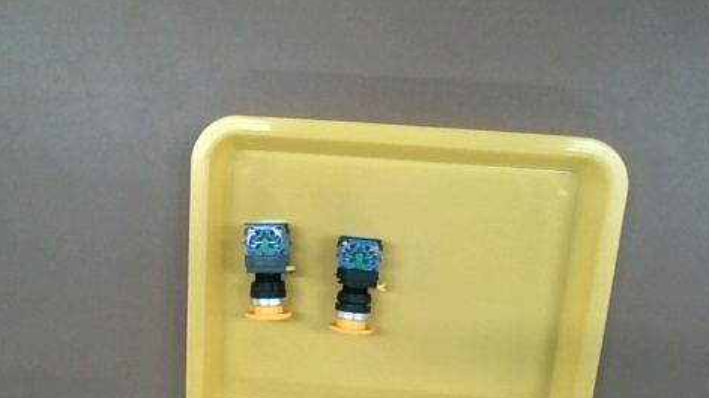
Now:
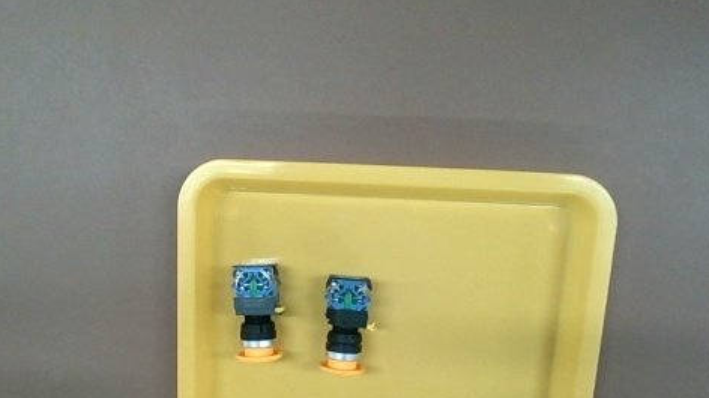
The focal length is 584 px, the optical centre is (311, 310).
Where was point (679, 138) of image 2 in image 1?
[692, 105]
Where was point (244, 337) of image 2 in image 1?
[254, 295]
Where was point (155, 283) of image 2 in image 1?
[166, 241]
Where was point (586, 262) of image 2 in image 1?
[596, 226]
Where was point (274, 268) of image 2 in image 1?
[285, 226]
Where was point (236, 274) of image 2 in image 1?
[248, 231]
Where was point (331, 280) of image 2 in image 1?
[342, 239]
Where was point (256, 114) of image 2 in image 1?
[270, 72]
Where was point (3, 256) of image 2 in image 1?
[13, 211]
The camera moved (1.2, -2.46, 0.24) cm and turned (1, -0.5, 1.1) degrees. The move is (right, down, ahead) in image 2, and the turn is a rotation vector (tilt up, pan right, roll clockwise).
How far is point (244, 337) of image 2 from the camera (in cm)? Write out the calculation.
Same point in image 1: (254, 295)
Lens distortion: small
With the camera's turn undone = (254, 295) rotated by (-1, 0.5, -1.1) degrees = (259, 306)
Disparity in y = 306 − 337 = -31 px
Pixels from centre = 306 − 310 = -4 px
Depth = (focal length × move down − pixels from centre × move ahead) ÷ disparity = (584 × (-2.46) − (-4) × 0.24) ÷ (-31) = (-1436.64 − (-0.96)) ÷ (-31) = -1435.68 ÷ (-31) = 46.3 cm
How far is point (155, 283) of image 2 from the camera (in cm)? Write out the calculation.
Same point in image 1: (166, 241)
Lens distortion: small
With the camera's turn undone = (166, 241) rotated by (-1, 0.5, -1.1) degrees = (170, 254)
Disparity in y = 254 − 283 = -29 px
Pixels from centre = 254 − 310 = -56 px
Depth = (focal length × move down − pixels from centre × move ahead) ÷ disparity = (584 × (-2.46) − (-56) × 0.24) ÷ (-29) = (-1436.64 − (-13.44)) ÷ (-29) = -1423.2 ÷ (-29) = 49.1 cm
